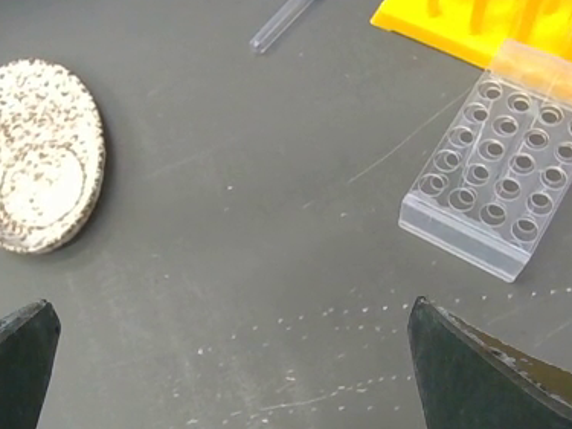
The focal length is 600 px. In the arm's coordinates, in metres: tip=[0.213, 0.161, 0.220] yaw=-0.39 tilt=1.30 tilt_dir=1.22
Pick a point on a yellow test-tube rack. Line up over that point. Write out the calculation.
Yellow test-tube rack: pixel (455, 3)
Going straight down, the gripper lands at: (284, 426)
Offset right in the picture ≈ 0.129 m
Offset up in the picture ≈ 0.279 m
Picture right, in the arm's axes = (cos(yaw), sin(yaw)) = (cos(-0.39), sin(-0.39)) = (0.925, -0.380)
Picture up, in the arm's axes = (-sin(yaw), cos(yaw)) = (0.380, 0.925)
Move = offset right × picture right + offset up × picture up = 0.129 × (0.925, -0.380) + 0.279 × (0.380, 0.925) = (0.225, 0.209) m
Goal = tip + move = (0.213, 0.161) + (0.225, 0.209) = (0.438, 0.370) m
Distance to move = √(0.225² + 0.209²) = 0.307 m
Lined up before moving (within 0.02 m)? 0.307 ≥ 0.02, so no
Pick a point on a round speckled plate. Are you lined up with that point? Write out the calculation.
Round speckled plate: pixel (28, 150)
Going straight down, the gripper lands at: (284, 426)
Offset right in the picture ≈ -0.183 m
Offset up in the picture ≈ 0.195 m
Picture right, in the arm's axes = (cos(yaw), sin(yaw)) = (cos(-0.39), sin(-0.39)) = (0.925, -0.380)
Picture up, in the arm's axes = (-sin(yaw), cos(yaw)) = (0.380, 0.925)
Move = offset right × picture right + offset up × picture up = -0.183 × (0.925, -0.380) + 0.195 × (0.380, 0.925) = (-0.095, 0.250) m
Goal = tip + move = (0.213, 0.161) + (-0.095, 0.250) = (0.118, 0.411) m
Distance to move = √((-0.095)² + 0.250²) = 0.267 m
Lined up (within 0.02 m)? 0.267 ≥ 0.02, so no
